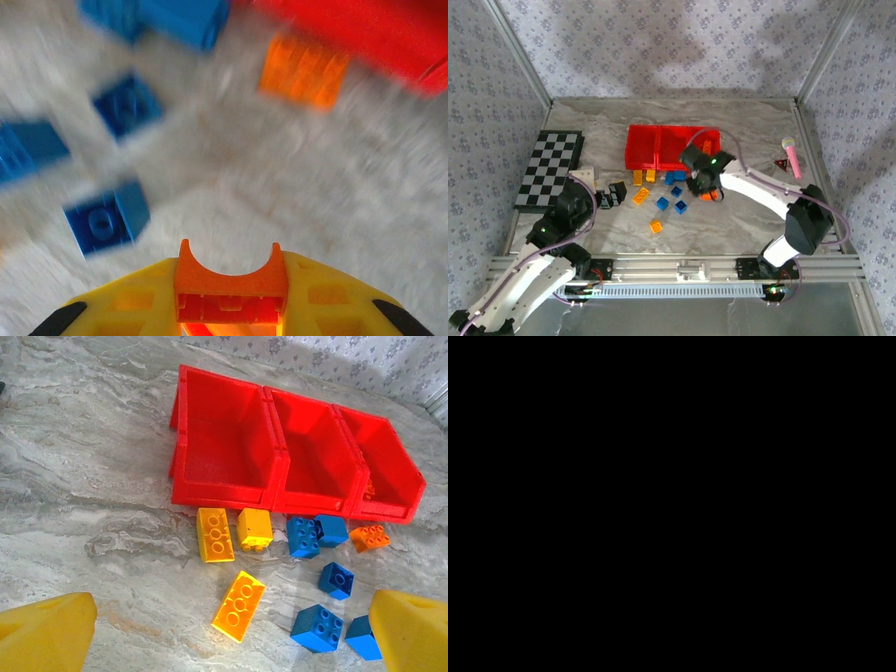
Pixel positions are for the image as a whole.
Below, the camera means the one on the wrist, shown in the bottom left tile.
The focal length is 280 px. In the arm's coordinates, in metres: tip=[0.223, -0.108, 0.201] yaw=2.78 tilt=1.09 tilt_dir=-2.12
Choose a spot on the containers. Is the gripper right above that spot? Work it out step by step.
Containers: pixel (231, 448)
Spot straight below the gripper: (157, 661)
Error right in the picture ≈ 0.065 m
Error up in the picture ≈ 0.279 m
Picture right, in the arm's axes = (cos(yaw), sin(yaw)) = (cos(2.78), sin(2.78)) = (-0.935, 0.354)
Picture up, in the arm's axes = (-sin(yaw), cos(yaw)) = (-0.354, -0.935)
Move = error right · picture right + error up · picture up = 0.065 · (-0.935, 0.354) + 0.279 · (-0.354, -0.935) = (-0.160, -0.238) m
Target = tip + move = (0.223, -0.108) + (-0.160, -0.238) = (0.063, -0.346) m
Length of the move = √((-0.160)² + (-0.238)²) = 0.287 m
Lined up (within 0.02 m)? 0.287 ≥ 0.02, so no
